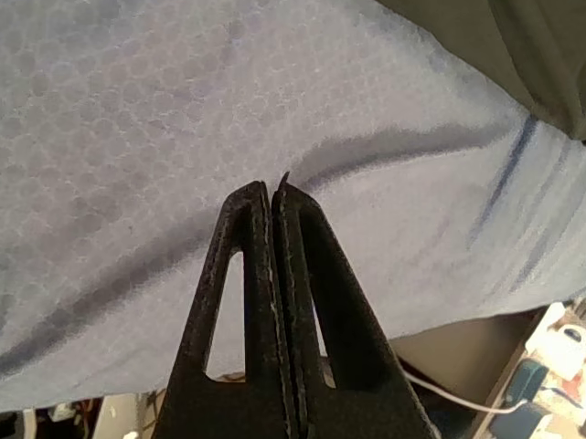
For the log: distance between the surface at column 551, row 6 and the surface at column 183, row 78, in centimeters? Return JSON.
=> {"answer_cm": 26.1}
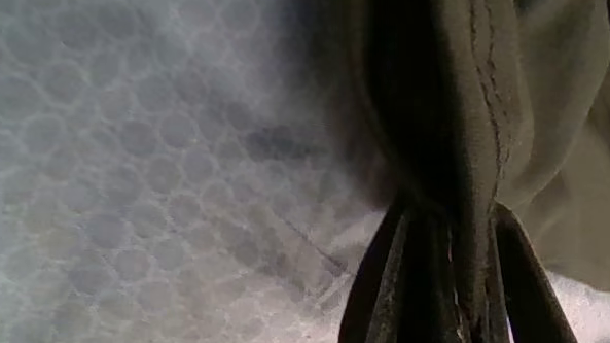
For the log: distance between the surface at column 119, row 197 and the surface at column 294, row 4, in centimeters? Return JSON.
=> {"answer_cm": 5.0}
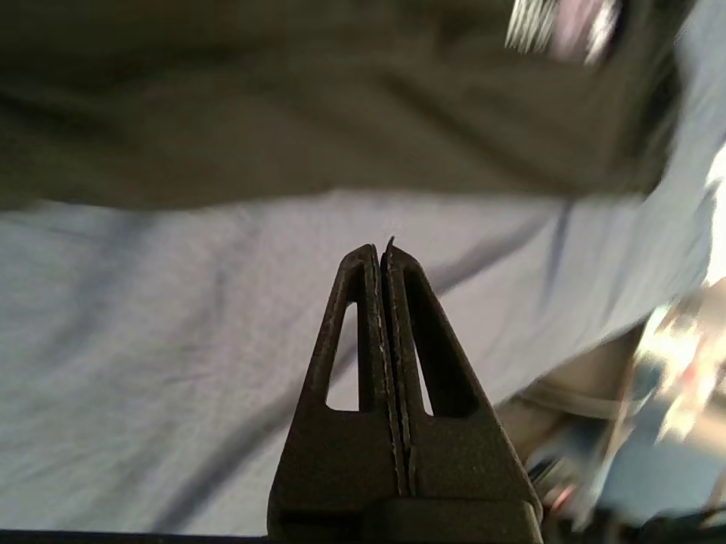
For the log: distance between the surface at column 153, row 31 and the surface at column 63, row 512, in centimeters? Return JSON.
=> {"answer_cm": 16.5}
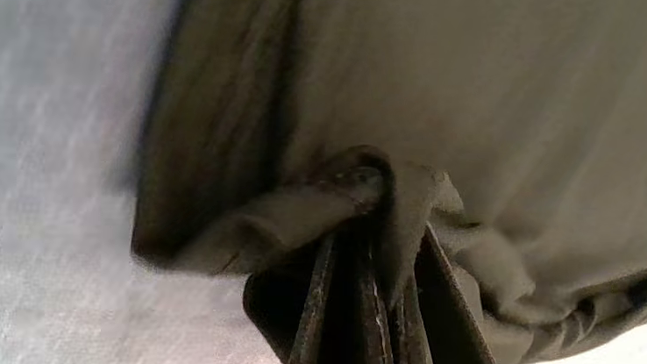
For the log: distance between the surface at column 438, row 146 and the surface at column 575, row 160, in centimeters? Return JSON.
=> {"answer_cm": 8.4}
